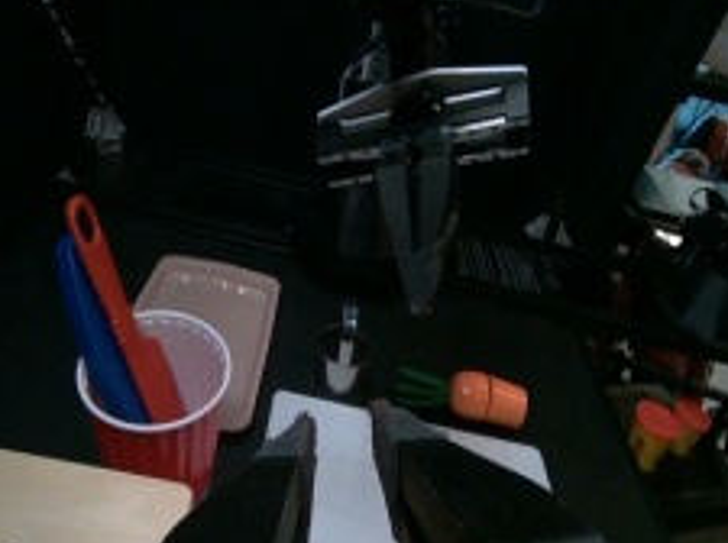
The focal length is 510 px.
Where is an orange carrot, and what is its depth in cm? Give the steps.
Pixel: (486, 395)
Edges: (404, 380), (524, 405)
Size in the image = √((524 − 404)² + (405 − 380)²) = 123 px
Physical size ≈ 11.3 cm
Depth = focal length × physical size / size in the image = 510 × 11.3 / 123 = 46.9 cm
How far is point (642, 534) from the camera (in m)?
0.432
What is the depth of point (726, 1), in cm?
60.1
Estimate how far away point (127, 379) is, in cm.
31.6
